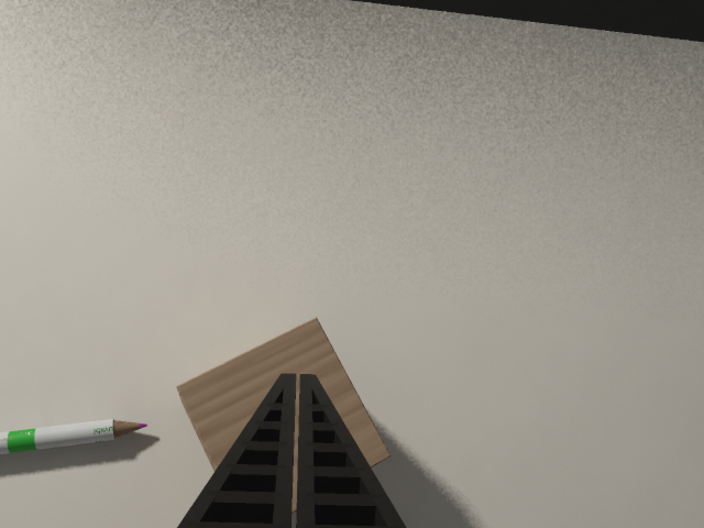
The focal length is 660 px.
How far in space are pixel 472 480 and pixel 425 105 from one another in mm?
173

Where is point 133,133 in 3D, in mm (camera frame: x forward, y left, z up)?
(288, 97, 58)

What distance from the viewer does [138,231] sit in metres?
0.275

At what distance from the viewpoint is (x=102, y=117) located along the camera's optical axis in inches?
11.33

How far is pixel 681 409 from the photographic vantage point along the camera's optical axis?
299 millimetres

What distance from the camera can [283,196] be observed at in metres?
0.293

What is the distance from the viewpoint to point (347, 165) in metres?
0.304

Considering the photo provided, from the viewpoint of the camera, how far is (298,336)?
22.2cm

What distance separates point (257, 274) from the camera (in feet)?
0.917

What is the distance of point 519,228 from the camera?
31.2cm

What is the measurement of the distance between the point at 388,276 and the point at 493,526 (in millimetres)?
109

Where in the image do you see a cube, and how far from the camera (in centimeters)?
[251,378], 21.4 centimeters

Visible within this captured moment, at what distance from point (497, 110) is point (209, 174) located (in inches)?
5.73

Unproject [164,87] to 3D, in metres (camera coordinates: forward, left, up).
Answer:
(0.299, 0.086, 0.081)

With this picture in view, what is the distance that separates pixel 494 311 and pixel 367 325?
0.058 meters
